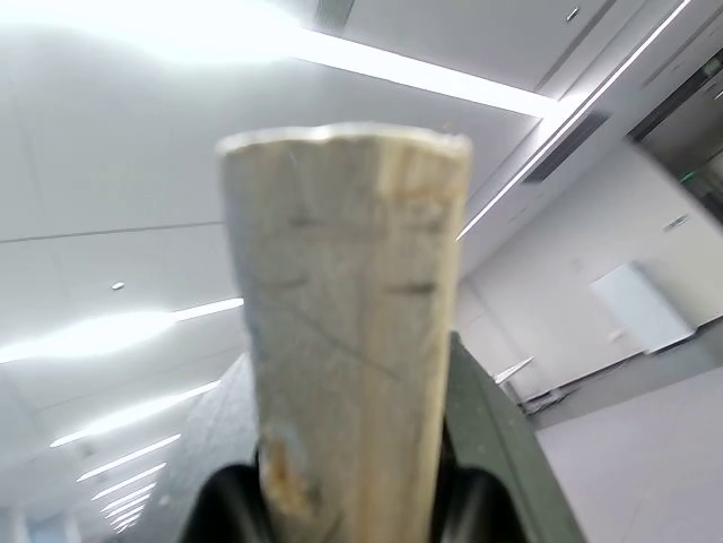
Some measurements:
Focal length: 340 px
1. Is point (499, 397) out past 1 inch from the camera? True or false?
true
2. depth from camera for point (350, 234)
I need it in inches.
1.9 inches
3. Between point (350, 234) and point (360, 455), what's the distance? I need it in inches.
1.4 inches
